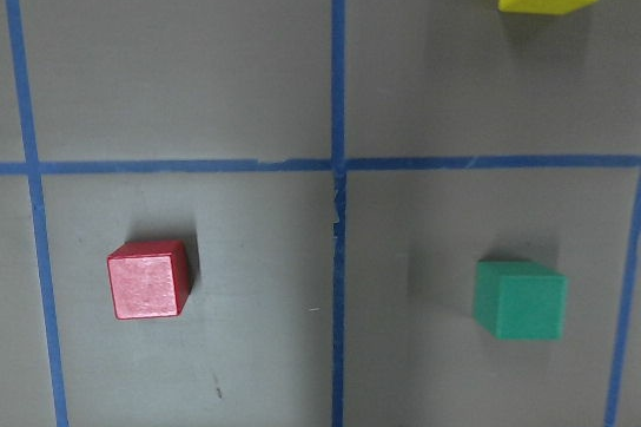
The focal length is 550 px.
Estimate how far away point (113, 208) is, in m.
0.438
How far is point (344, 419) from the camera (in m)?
0.489
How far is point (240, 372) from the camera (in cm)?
47.7
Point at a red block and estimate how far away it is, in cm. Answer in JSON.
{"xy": [150, 278], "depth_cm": 40.3}
